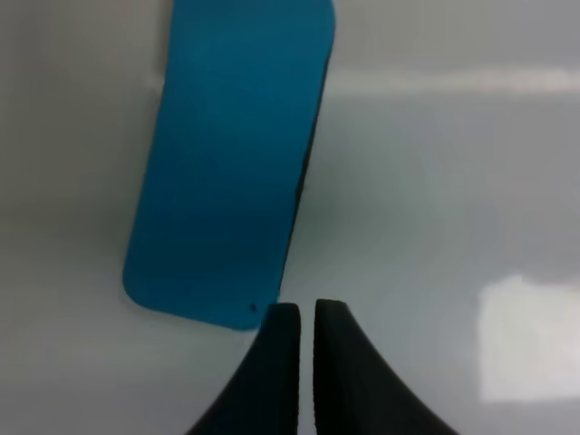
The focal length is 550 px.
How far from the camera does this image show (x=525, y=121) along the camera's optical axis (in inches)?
7.23

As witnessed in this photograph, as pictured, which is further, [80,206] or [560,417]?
[80,206]

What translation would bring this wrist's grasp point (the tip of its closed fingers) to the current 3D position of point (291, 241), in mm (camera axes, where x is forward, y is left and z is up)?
(68, 3, 22)

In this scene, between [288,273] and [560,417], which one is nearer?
[560,417]

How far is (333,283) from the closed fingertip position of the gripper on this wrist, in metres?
0.07

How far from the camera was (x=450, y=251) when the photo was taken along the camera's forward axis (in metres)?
0.19

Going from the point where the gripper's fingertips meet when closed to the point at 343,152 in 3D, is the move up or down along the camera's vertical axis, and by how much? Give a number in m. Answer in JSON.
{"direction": "up", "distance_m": 0.052}

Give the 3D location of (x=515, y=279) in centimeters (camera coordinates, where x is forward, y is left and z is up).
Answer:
(18.6, -7.5, -2.0)

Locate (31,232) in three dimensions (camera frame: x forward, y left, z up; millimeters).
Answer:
(190, 89, -5)

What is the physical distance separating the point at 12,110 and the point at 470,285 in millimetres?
166

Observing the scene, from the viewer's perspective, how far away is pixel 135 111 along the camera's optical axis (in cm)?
18.8

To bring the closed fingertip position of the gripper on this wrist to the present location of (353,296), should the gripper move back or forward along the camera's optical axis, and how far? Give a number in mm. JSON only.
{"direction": "forward", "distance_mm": 68}

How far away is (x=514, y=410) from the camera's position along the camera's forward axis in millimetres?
99

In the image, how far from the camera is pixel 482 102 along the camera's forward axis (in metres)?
0.18

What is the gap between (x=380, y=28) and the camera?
0.18 metres

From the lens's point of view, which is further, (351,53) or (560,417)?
(351,53)

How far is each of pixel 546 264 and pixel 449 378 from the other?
50 mm

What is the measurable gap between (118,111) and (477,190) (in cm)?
12.3

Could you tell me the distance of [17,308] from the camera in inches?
7.51

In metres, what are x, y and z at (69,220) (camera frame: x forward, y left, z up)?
(0.190, 0.076, -0.001)

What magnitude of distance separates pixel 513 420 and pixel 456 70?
0.396ft

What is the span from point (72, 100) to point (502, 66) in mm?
144

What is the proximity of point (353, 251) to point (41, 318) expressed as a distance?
4.30 inches

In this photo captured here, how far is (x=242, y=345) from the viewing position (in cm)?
19.0

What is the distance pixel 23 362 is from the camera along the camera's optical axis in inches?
7.53
